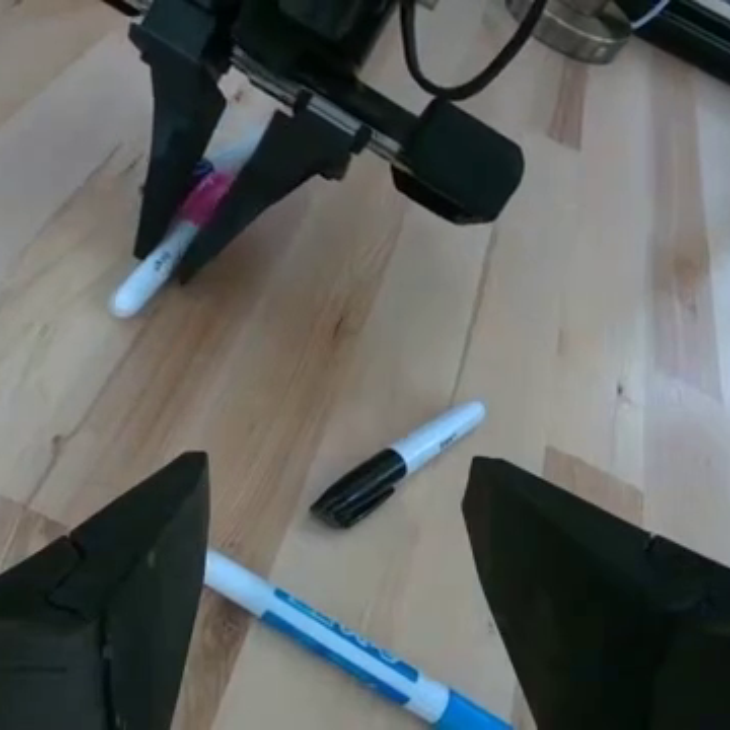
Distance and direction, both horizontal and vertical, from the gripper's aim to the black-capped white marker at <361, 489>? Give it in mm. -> 16 mm to the right / 57 mm down
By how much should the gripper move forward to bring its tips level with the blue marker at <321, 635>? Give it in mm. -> 57 mm
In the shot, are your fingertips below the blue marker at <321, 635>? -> No
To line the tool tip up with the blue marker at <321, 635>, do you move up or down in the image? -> Down
